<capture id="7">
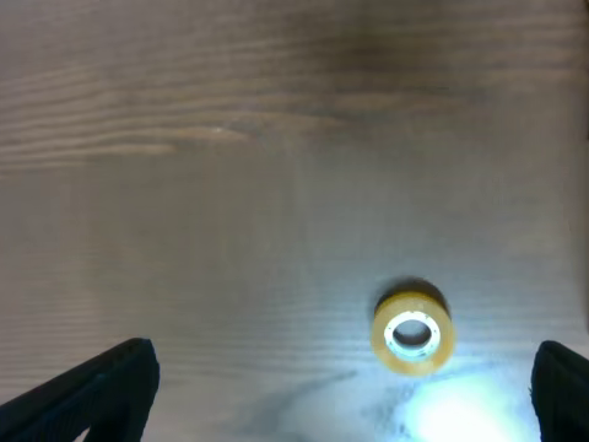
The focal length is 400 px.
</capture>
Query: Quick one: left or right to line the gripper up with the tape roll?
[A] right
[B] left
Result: A
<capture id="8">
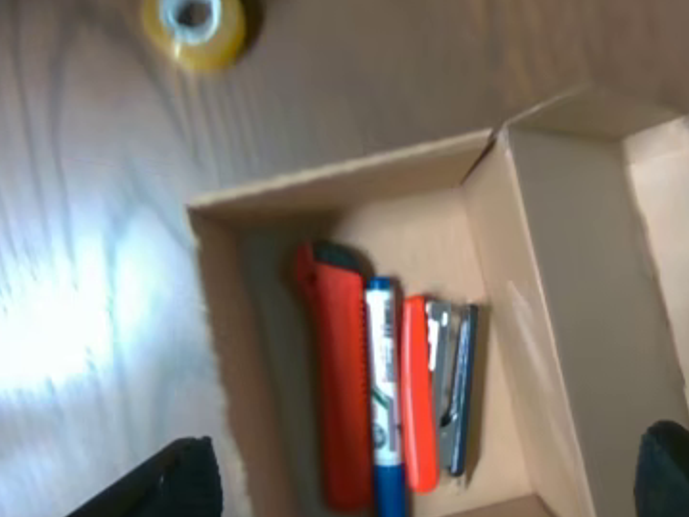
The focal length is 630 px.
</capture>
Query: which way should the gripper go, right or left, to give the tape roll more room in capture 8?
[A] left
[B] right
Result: B
